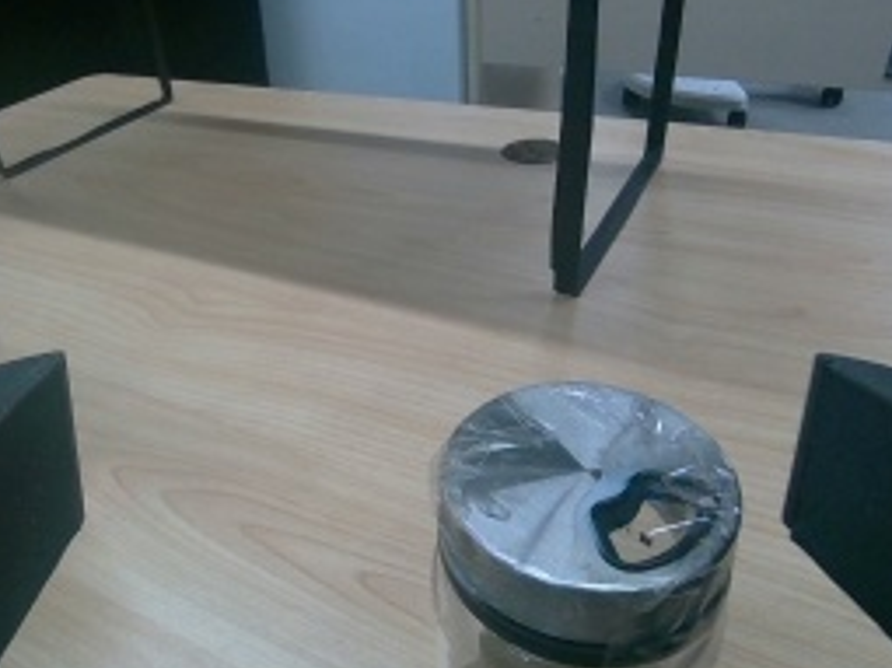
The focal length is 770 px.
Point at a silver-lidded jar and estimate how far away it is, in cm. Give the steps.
Pixel: (585, 568)
Edges: (435, 564), (732, 564)
Apparent size = 732 − 435 = 297 px
Real size ≈ 5.0 cm
Depth = focal length × real size ÷ apparent size = 770 × 5.0 ÷ 297 = 13.0 cm
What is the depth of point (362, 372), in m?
0.38
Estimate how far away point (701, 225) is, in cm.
48.4
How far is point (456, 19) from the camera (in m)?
1.83
